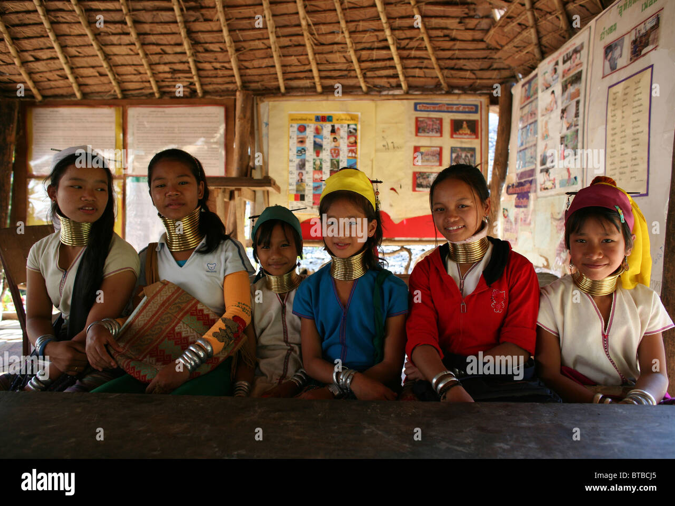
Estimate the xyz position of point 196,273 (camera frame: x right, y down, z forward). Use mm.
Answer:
(-674, 98, 1967)

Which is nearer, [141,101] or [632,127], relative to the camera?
[632,127]

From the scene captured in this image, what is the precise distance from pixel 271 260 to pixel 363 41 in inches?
135

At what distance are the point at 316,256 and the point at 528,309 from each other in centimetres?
584

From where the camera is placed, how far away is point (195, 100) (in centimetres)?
514

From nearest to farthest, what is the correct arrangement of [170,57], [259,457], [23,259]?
[259,457] → [23,259] → [170,57]

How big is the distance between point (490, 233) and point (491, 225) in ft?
0.39

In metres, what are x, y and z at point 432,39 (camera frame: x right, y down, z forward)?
(1.03, -2.31, 4.44)

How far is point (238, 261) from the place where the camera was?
197 centimetres

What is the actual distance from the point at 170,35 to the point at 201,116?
3.10ft

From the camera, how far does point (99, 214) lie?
1970mm

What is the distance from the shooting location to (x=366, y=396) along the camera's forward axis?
62.8 inches

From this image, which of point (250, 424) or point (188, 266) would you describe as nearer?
point (250, 424)

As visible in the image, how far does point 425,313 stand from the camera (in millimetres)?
1800

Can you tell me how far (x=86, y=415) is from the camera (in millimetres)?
1107

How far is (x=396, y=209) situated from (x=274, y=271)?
3253 mm

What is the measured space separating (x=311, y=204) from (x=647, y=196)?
11.5 ft

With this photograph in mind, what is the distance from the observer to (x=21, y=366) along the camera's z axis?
1874 millimetres

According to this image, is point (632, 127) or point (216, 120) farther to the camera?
point (216, 120)

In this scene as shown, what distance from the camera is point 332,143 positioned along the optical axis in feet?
16.8

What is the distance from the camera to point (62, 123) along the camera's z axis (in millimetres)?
5290

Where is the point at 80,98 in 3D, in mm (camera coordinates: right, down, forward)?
(-3247, -1952, 5199)

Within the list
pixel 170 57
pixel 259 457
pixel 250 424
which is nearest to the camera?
pixel 259 457
